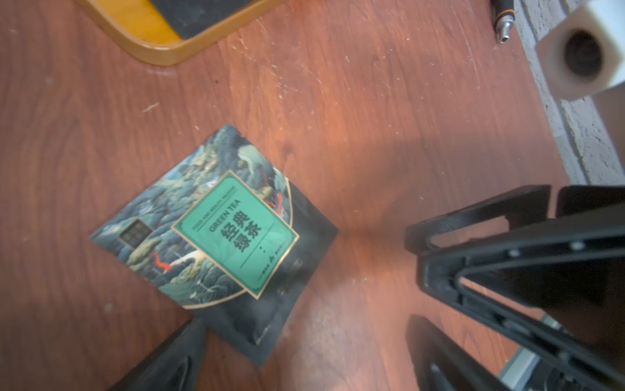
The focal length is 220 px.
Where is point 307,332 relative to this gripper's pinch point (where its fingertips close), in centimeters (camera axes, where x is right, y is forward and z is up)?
(0.0, 2.8, -1.8)

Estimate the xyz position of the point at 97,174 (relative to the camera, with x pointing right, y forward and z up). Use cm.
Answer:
(-9.1, 9.5, 1.1)

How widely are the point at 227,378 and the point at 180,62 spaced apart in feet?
0.499

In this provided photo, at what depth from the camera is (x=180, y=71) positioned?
11.9 cm

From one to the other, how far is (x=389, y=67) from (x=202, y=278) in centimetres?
22.6

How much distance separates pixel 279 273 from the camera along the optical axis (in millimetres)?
120

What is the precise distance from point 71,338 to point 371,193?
0.171 metres

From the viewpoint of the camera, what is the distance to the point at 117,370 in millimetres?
85

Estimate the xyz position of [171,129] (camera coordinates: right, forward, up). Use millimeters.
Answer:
(-69, 111, 34)

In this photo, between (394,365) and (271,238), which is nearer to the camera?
(271,238)

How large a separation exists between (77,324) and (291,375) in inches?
3.75

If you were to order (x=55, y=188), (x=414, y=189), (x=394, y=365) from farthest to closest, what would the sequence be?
1. (x=414, y=189)
2. (x=394, y=365)
3. (x=55, y=188)

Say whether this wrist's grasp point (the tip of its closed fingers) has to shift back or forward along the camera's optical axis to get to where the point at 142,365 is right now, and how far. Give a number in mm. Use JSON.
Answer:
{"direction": "back", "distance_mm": 32}

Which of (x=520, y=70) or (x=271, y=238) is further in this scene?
(x=520, y=70)

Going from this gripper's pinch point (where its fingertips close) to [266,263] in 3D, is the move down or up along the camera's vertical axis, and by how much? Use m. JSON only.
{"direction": "up", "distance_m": 0.019}

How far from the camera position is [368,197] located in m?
0.165

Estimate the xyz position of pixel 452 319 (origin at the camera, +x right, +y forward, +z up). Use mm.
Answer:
(121, 182, -92)

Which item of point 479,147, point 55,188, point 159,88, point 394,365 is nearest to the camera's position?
point 55,188

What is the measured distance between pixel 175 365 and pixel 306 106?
14.5cm

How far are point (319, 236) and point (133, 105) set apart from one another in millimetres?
116

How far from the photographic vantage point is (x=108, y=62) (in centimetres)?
10.4

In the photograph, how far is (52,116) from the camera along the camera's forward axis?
3.60 inches

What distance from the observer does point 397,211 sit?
6.96 inches

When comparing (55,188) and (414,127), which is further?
(414,127)

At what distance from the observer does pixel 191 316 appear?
3.93 inches

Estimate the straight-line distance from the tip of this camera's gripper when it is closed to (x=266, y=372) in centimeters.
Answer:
3.9

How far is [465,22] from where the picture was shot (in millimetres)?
316
